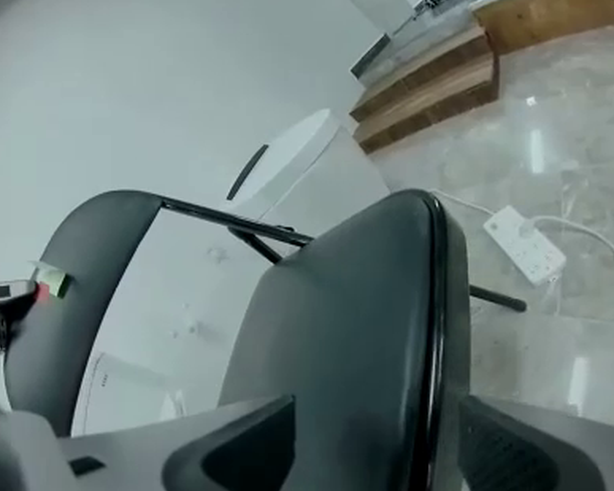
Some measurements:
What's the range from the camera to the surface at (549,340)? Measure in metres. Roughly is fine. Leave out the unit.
0.27
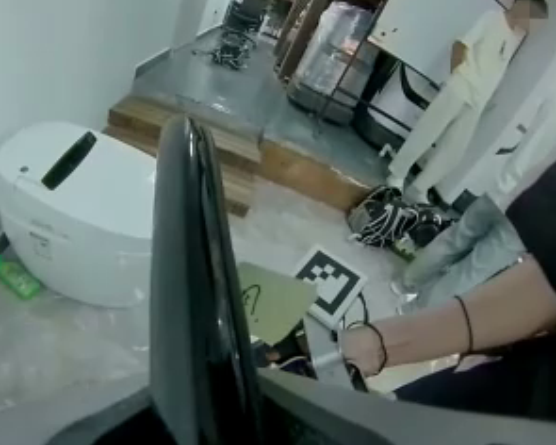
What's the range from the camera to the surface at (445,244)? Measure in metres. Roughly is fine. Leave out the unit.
1.63
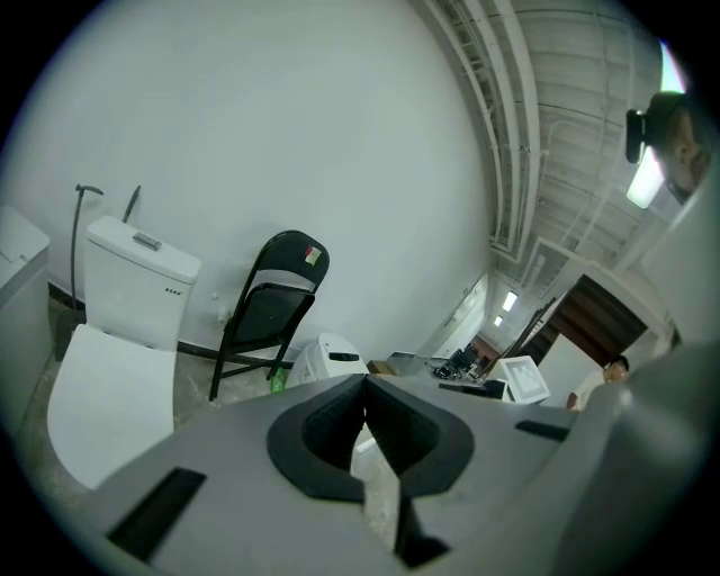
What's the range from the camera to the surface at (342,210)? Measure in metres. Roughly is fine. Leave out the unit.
0.86
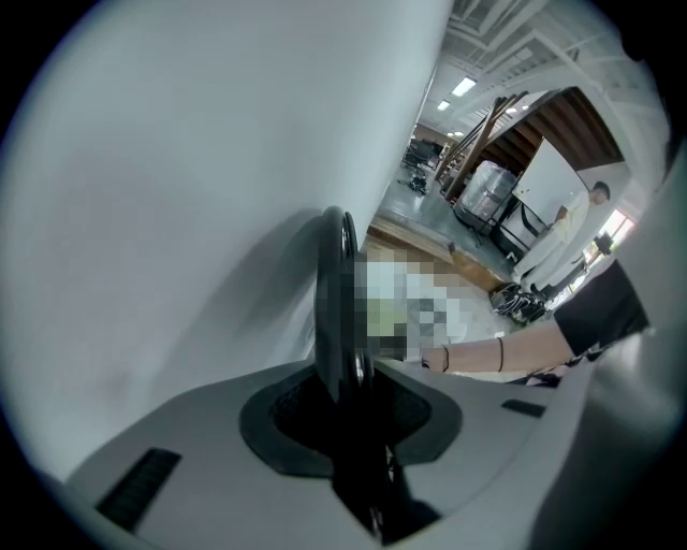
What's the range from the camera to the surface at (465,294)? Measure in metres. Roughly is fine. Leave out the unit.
1.68
